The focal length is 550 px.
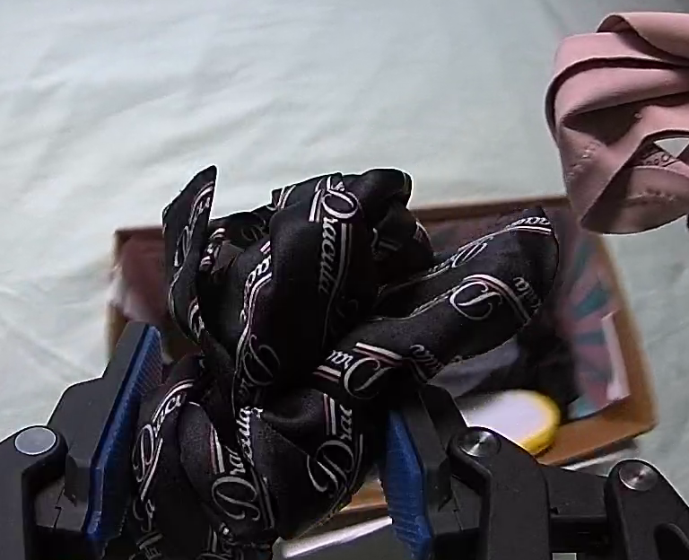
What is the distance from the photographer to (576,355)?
378mm

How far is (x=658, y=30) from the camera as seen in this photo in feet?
0.347

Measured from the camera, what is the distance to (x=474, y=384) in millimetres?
360

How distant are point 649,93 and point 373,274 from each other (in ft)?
0.252

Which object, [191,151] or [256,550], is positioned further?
[191,151]

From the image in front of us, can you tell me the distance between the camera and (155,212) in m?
0.415

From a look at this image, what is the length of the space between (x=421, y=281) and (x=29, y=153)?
446mm

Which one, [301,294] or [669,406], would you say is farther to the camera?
[669,406]

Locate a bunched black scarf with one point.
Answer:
[304,359]

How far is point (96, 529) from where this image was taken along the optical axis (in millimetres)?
64

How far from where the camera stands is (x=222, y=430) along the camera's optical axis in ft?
0.291

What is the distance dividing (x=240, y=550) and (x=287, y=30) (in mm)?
502

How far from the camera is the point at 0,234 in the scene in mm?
391

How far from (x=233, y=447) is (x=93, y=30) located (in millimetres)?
531

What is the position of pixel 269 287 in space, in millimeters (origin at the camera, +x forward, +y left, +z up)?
(88, 12, -1)

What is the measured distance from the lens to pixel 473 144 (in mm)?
472

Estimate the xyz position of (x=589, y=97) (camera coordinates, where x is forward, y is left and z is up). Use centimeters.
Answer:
(10.9, -5.5, 3.8)

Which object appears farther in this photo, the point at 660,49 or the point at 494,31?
the point at 494,31
